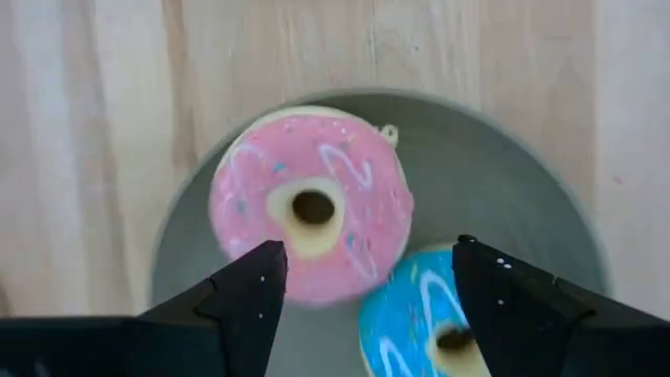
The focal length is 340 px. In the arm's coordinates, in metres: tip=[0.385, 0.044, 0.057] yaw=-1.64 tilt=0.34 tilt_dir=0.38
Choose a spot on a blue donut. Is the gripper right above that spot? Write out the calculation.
Blue donut: pixel (423, 320)
Going straight down, the gripper lands at: (372, 238)
Error right in the image ~ 0.020 m
Error up in the image ~ -0.034 m
Image right, in the arm's axes = (cos(yaw), sin(yaw)) = (cos(-1.64), sin(-1.64)) = (-0.069, -0.998)
Image up, in the arm's axes = (-sin(yaw), cos(yaw)) = (0.998, -0.069)
Move = error right * image right + error up * image up = 0.020 * (-0.069, -0.998) + (-0.034) * (0.998, -0.069) = (-0.035, -0.018) m
Target = tip + move = (0.385, 0.044) + (-0.035, -0.018) = (0.350, 0.026) m
Distance to move = sqrt((-0.035)**2 + (-0.018)**2) = 0.039 m
Lined up (within 0.02 m)? 0.039 >= 0.02, so no
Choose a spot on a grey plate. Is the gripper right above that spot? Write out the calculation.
Grey plate: pixel (522, 199)
Going straight down, the gripper lands at: (372, 238)
Error right in the image ~ 0.065 m
Error up in the image ~ 0.013 m
Image right, in the arm's axes = (cos(yaw), sin(yaw)) = (cos(-1.64), sin(-1.64)) = (-0.069, -0.998)
Image up, in the arm's axes = (-sin(yaw), cos(yaw)) = (0.998, -0.069)
Move = error right * image right + error up * image up = 0.065 * (-0.069, -0.998) + 0.013 * (0.998, -0.069) = (0.008, -0.066) m
Target = tip + move = (0.385, 0.044) + (0.008, -0.066) = (0.393, -0.022) m
Distance to move = sqrt(0.008**2 + (-0.066)**2) = 0.066 m
Lined up (within 0.02 m)? 0.066 >= 0.02, so no
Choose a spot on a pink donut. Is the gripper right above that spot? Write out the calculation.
Pink donut: pixel (311, 205)
Going straight down, the gripper lands at: (372, 238)
Error right in the image ~ -0.024 m
Error up in the image ~ 0.010 m
Image right, in the arm's axes = (cos(yaw), sin(yaw)) = (cos(-1.64), sin(-1.64)) = (-0.069, -0.998)
Image up, in the arm's axes = (-sin(yaw), cos(yaw)) = (0.998, -0.069)
Move = error right * image right + error up * image up = -0.024 * (-0.069, -0.998) + 0.010 * (0.998, -0.069) = (0.012, 0.023) m
Target = tip + move = (0.385, 0.044) + (0.012, 0.023) = (0.397, 0.067) m
Distance to move = sqrt(0.012**2 + 0.023**2) = 0.026 m
Lined up (within 0.02 m)? 0.026 >= 0.02, so no
